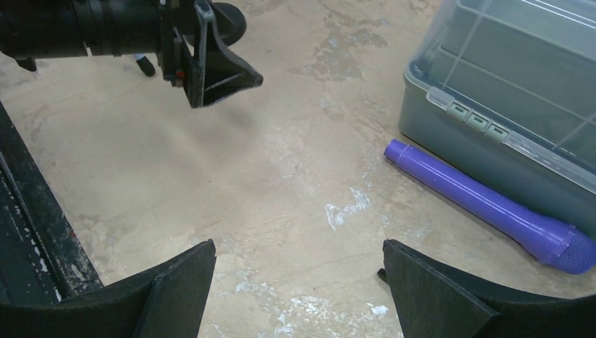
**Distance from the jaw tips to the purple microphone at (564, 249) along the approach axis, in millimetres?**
Estimated 80 millimetres.

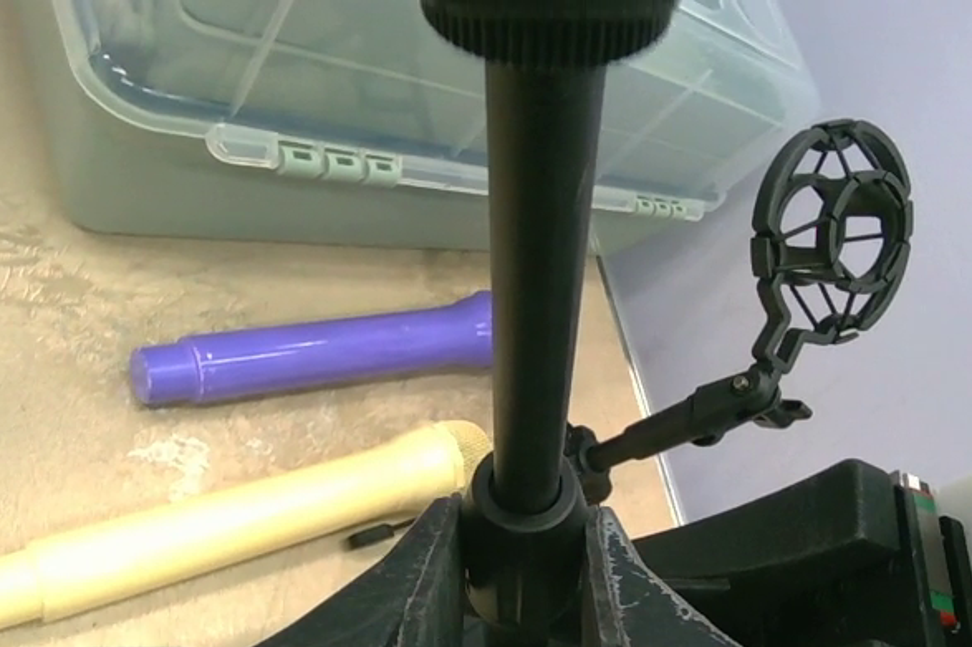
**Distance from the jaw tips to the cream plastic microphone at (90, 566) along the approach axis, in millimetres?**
Estimated 50 millimetres.

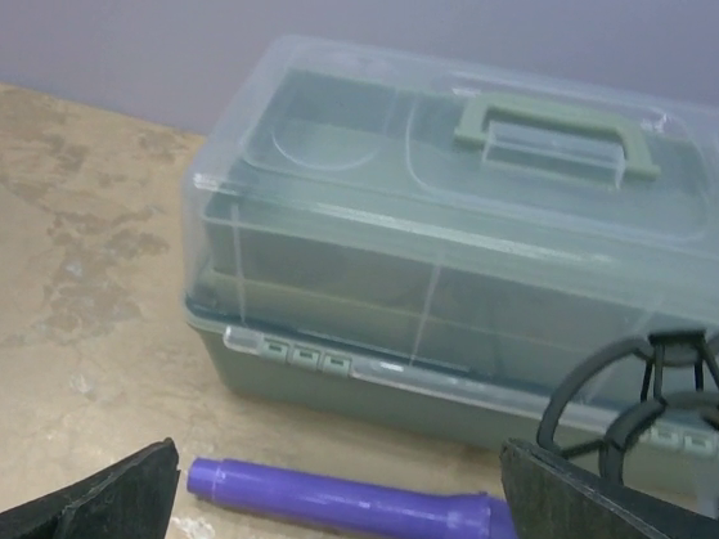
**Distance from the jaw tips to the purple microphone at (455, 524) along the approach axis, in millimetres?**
Estimated 92 millimetres.

